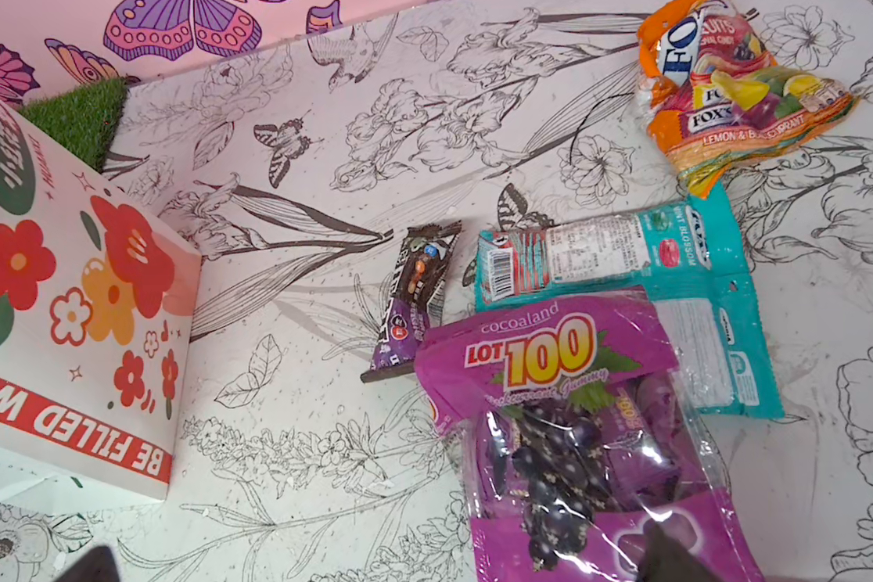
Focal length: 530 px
> Distance the end effector must still advance to come level with the teal packet at (671, 251)? Roughly is fine.
24 centimeters
> how far is the purple packet at (416, 293) away from the gripper tips
Roughly is fine.
29 centimeters
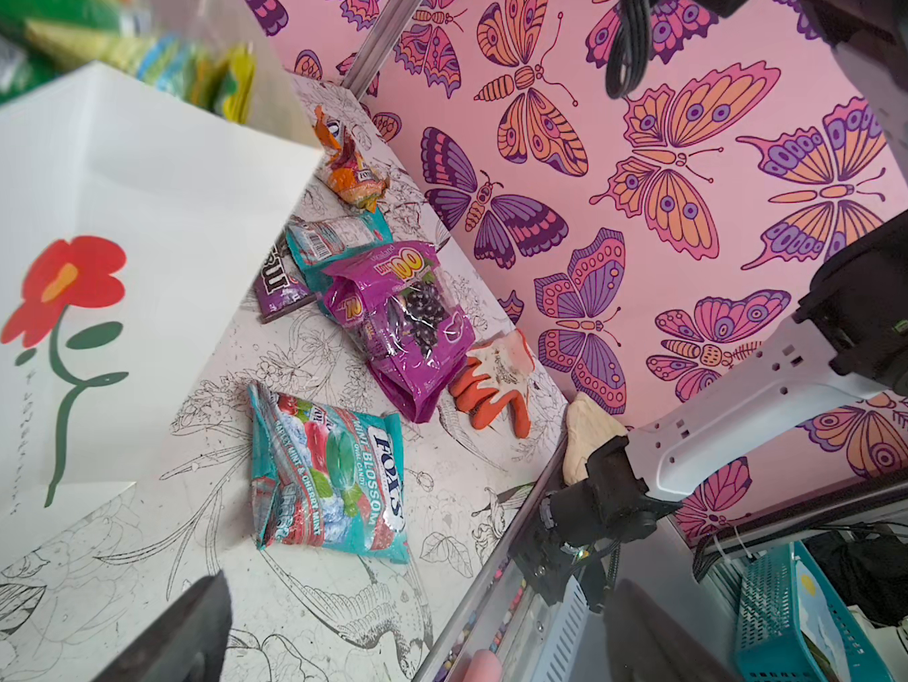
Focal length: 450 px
> Distance the end effector must still advance to come level with the purple grape bag at (389, 298)? Roughly is fine.
38 centimeters
> how far is the red flower at (71, 275) away from the gripper tips
Roughly is fine.
12 centimeters
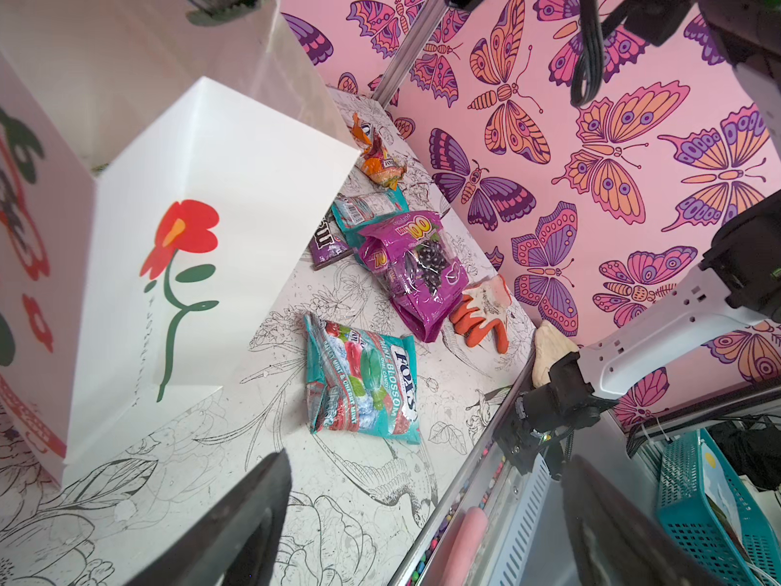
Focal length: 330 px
> Distance the end effector must still advance to come level with the red flower at (187, 220)? Roughly is fine.
7 centimeters
> how far is the purple grape bag at (405, 253) away from the gripper tips
Roughly is fine.
39 centimeters
